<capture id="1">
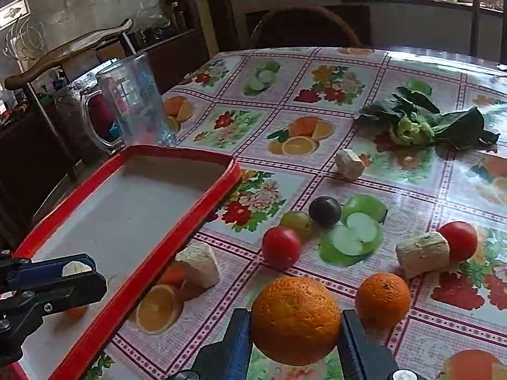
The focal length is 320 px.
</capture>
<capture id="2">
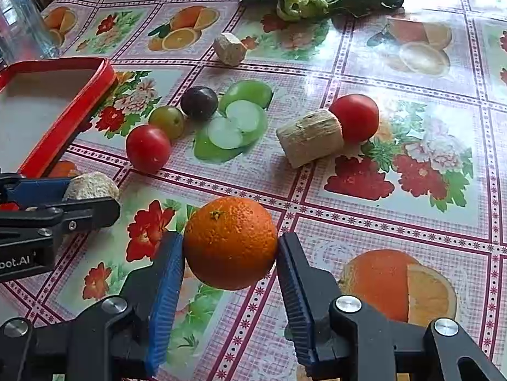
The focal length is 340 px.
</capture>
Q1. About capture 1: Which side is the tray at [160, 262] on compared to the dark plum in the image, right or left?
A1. left

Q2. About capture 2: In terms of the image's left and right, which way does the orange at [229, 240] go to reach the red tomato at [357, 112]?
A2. right

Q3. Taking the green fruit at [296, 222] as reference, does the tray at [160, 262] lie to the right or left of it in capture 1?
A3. left

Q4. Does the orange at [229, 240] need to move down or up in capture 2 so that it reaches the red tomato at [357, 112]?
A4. up

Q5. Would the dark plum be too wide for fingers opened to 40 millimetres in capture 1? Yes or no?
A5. no

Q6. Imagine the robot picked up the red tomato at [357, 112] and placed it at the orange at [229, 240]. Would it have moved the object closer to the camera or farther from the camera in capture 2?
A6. closer

